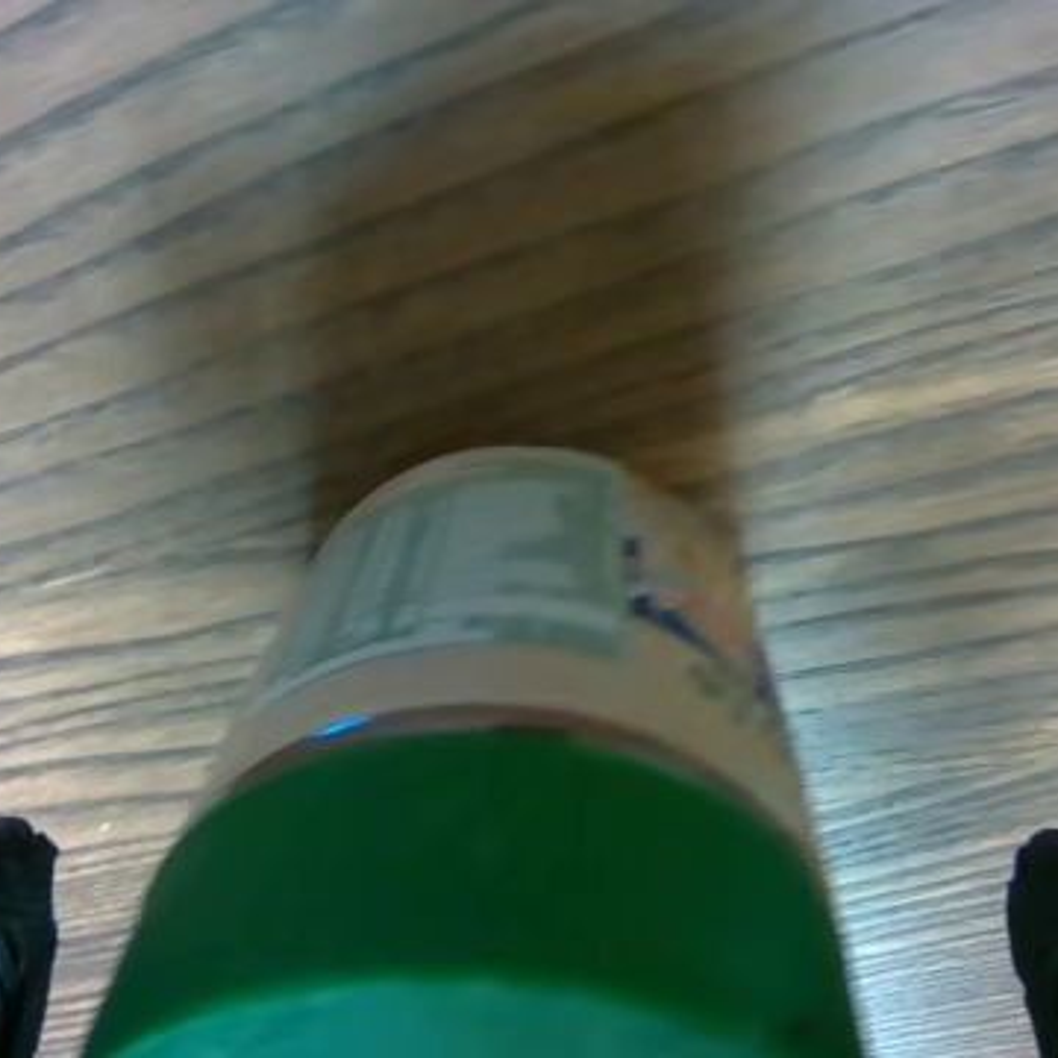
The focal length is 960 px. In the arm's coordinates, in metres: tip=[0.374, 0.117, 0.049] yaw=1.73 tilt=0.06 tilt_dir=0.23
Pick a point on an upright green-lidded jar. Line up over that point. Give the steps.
Upright green-lidded jar: pixel (509, 794)
Where the gripper would land: (556, 586)
Gap right in the picture: about -0.003 m
Gap up in the picture: about 0.024 m (as if seen from straight overhead; perspective puts the point's pixel below the landing spot)
Picture right, in the arm's axes = (cos(yaw), sin(yaw)) = (cos(1.73), sin(1.73)) = (-0.159, 0.987)
Picture up, in the arm's axes = (-sin(yaw), cos(yaw)) = (-0.987, -0.159)
Move = gap right * picture right + gap up * picture up = -0.003 * (-0.159, 0.987) + 0.024 * (-0.987, -0.159) = (-0.023, -0.007) m
Goal = tip + move = (0.374, 0.117) + (-0.023, -0.007) = (0.351, 0.110) m
Length of the move = sqrt((-0.023)^2 + (-0.007)^2) = 0.024 m
Lined up to begin with (within 0.02 m)? 0.024 >= 0.02, so no
